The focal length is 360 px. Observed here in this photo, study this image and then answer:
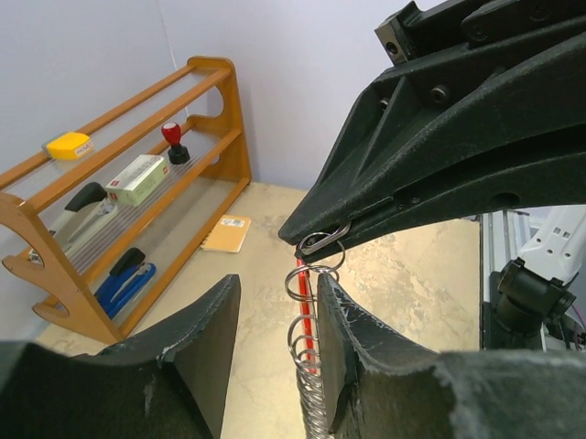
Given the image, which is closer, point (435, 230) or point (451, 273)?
point (451, 273)

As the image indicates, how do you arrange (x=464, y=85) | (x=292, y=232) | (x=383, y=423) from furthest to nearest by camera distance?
(x=292, y=232) → (x=464, y=85) → (x=383, y=423)

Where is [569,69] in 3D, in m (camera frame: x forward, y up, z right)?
(0.082, 0.036, 0.063)

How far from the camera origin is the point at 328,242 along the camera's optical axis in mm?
139

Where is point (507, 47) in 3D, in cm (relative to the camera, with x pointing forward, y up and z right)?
(10.2, 5.1, 6.1)

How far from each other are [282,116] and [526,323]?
0.624 meters

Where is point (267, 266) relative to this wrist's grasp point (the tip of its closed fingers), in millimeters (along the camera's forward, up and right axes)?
(558, -62, -51)

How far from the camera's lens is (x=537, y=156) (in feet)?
0.331

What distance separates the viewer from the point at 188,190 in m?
0.907

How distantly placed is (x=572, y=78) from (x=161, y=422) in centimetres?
11.3

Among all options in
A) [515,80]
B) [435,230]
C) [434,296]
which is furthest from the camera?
[435,230]

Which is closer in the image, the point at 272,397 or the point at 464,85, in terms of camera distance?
the point at 464,85

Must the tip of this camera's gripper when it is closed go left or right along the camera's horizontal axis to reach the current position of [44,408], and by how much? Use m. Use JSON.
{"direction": "left", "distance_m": 0.017}

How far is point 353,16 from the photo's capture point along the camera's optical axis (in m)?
0.638

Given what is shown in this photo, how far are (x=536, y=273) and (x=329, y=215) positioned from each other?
0.459 m

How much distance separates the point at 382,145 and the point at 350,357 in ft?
0.285

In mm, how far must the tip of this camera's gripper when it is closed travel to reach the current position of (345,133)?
70

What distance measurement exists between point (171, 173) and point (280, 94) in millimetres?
296

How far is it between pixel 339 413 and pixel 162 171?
0.661m

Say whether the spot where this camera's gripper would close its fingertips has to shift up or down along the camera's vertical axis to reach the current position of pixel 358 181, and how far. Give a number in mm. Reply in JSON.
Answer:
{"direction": "up", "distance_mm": 40}

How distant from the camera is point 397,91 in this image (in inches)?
5.34

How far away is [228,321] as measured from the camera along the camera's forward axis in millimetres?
115

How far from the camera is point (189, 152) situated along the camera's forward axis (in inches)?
29.90

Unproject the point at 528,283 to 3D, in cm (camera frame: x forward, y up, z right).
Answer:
(47.3, -8.2, 31.0)

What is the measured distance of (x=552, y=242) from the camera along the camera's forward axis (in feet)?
1.448

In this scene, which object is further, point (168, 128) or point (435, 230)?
point (435, 230)

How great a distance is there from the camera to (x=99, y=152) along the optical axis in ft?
1.575
